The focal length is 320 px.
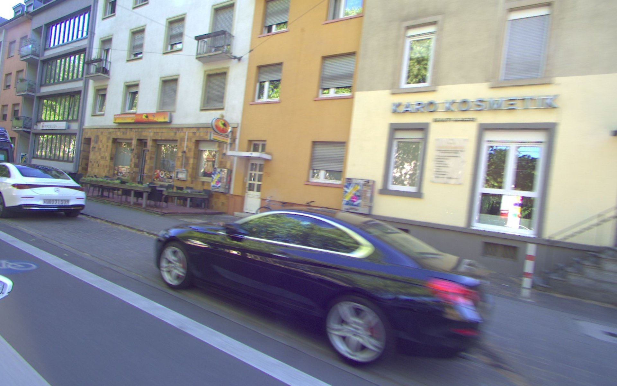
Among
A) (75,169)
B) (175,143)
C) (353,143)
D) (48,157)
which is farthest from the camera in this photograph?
(48,157)

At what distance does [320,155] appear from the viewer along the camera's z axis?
39.3ft

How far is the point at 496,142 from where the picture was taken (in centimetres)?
839

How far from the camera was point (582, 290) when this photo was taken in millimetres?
6276

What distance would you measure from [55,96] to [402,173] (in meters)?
27.5

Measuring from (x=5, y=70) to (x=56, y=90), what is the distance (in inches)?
457

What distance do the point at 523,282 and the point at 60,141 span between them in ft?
94.6

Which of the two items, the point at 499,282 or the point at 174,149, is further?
the point at 174,149

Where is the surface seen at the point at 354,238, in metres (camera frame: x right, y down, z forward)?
(0.46, 0.36, 3.24)

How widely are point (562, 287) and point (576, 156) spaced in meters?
3.02

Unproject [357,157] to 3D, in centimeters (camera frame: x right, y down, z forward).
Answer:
(153, -136, 1018)

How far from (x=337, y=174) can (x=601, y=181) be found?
283 inches

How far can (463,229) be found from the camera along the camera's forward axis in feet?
27.6

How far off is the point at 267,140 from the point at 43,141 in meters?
22.6

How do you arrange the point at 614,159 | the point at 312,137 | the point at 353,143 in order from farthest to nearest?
the point at 312,137 > the point at 353,143 > the point at 614,159

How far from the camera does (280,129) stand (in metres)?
12.8

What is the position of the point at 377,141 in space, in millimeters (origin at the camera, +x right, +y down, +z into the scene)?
(2109, -1812, 9864)

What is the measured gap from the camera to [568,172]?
24.4 ft

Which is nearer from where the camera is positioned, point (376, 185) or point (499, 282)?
point (499, 282)

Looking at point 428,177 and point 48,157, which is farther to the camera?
point 48,157

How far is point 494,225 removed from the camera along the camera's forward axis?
27.3 ft

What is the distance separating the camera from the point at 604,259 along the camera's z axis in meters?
6.17

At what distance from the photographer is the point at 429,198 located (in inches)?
353
